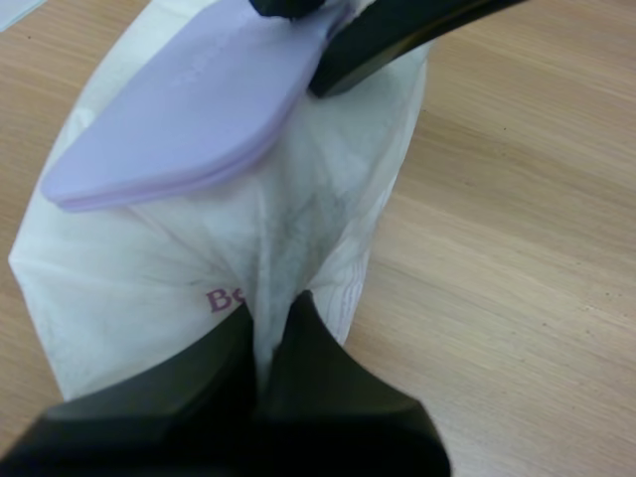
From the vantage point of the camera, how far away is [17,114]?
18.1 centimetres

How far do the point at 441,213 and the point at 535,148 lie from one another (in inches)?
3.31

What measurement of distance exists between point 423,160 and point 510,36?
0.151 metres

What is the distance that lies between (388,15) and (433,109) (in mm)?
157

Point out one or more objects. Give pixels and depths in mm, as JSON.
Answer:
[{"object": "lid", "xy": [188, 99], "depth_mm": 107}, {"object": "white wrapper", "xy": [150, 287], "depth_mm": 149}]

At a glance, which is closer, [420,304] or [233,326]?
[233,326]

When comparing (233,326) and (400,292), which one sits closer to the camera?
(233,326)

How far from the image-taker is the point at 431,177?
0.205 m

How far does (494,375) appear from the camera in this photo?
0.159 m

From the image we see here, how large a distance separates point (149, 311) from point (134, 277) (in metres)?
0.014

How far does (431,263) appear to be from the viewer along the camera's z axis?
0.589ft

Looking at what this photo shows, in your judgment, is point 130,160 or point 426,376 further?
point 426,376

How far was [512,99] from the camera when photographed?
0.806ft

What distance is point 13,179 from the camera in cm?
16.5

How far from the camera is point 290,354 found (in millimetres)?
87

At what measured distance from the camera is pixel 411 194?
197 millimetres

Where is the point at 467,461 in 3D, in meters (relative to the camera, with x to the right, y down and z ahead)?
(0.053, 0.084, 0.142)

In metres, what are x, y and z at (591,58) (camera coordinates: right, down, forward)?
(0.197, -0.132, 0.283)
